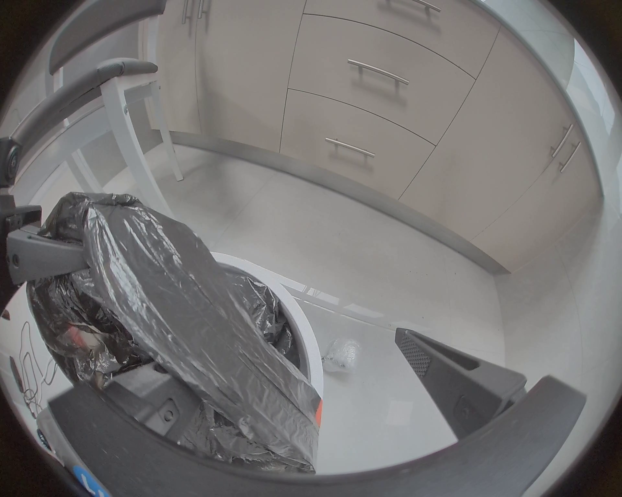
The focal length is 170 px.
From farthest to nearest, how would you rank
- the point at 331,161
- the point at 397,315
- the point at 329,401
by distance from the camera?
the point at 331,161 > the point at 397,315 > the point at 329,401

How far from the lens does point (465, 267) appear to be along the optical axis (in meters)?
0.62

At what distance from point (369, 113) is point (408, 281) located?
0.52 meters

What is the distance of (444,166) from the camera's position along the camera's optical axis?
0.39 meters

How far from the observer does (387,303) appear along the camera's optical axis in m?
0.45

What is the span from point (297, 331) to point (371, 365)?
0.34 m

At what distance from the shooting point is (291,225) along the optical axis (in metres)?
0.53

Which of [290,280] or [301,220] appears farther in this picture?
[301,220]

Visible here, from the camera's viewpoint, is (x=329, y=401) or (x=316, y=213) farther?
(x=316, y=213)

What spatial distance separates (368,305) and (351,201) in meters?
0.41

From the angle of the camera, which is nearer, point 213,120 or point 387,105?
point 387,105

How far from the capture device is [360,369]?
33.8cm

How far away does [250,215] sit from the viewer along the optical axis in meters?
0.52

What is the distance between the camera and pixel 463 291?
1.768ft

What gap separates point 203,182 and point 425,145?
2.495 feet

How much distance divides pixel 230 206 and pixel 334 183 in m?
0.41

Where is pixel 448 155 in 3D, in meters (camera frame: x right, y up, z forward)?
(0.392, 0.267, 0.359)

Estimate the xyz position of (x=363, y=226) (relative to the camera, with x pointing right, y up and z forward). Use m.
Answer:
(0.190, 0.080, 0.596)

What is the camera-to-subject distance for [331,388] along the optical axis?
307 millimetres

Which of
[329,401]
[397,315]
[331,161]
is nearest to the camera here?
[329,401]

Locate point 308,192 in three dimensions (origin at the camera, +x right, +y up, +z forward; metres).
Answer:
(-0.012, 0.215, 0.632)

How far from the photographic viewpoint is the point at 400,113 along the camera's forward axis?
1.095 feet

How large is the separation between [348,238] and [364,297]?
0.20 meters
